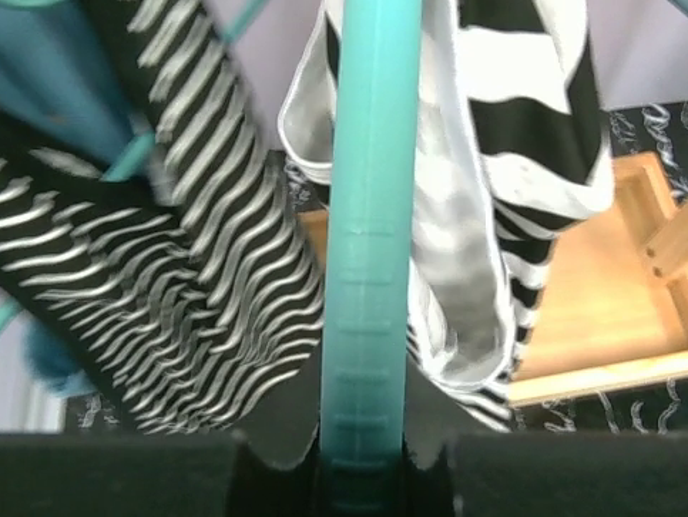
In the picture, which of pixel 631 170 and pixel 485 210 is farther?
pixel 631 170

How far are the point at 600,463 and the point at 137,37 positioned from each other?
210 millimetres

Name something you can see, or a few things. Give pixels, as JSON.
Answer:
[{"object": "teal hanger", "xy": [372, 205]}]

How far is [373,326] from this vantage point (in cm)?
7.4

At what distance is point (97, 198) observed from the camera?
0.217 metres

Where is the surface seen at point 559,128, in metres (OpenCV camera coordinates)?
(0.063, -0.038, 0.159)

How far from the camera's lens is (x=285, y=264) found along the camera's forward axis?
26.0 cm

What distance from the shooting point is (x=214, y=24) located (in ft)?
0.694

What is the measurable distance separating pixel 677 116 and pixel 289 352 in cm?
62.1

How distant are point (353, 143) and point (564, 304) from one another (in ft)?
1.863

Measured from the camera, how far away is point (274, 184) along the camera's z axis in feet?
0.794

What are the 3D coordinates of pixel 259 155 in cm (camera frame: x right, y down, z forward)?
(-3.5, -4.3, 23.4)

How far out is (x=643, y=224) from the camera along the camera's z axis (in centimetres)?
59.7

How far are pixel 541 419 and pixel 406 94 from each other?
0.544 metres

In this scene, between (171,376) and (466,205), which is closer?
(466,205)

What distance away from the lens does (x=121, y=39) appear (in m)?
0.201

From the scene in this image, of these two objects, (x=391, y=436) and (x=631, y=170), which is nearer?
(x=391, y=436)

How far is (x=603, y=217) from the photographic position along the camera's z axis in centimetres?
61.8
